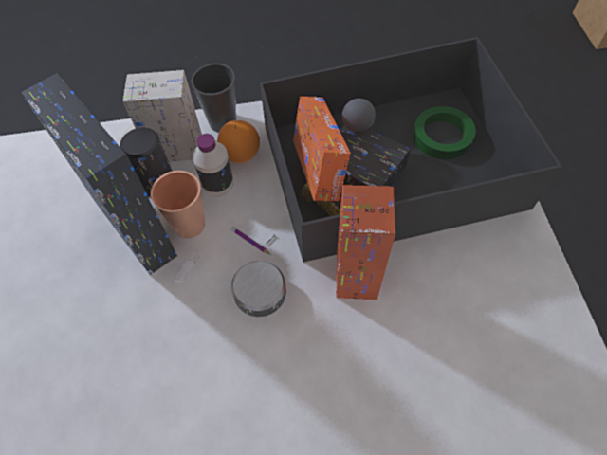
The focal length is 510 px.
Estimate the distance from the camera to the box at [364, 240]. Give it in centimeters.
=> Looks like 64.2 centimetres.
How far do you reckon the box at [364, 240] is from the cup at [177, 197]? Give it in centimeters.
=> Somewhere around 36.7 centimetres.
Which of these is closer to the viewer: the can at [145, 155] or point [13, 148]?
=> The can at [145, 155] is closest.
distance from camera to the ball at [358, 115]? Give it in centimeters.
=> Roughly 86.3 centimetres from the viewpoint.
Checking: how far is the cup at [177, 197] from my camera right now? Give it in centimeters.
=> Roughly 85.6 centimetres.
